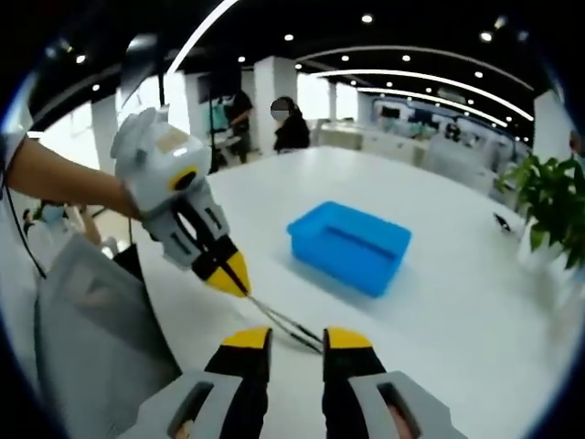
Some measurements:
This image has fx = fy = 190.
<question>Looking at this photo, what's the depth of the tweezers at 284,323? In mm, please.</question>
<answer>about 219 millimetres</answer>
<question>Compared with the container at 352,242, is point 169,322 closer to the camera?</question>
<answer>yes</answer>
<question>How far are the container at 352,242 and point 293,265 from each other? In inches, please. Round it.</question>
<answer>about 5 inches</answer>
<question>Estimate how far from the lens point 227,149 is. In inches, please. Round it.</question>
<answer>about 82 inches</answer>
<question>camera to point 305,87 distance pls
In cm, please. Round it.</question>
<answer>about 395 centimetres</answer>
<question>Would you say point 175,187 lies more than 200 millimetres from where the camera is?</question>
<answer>no</answer>
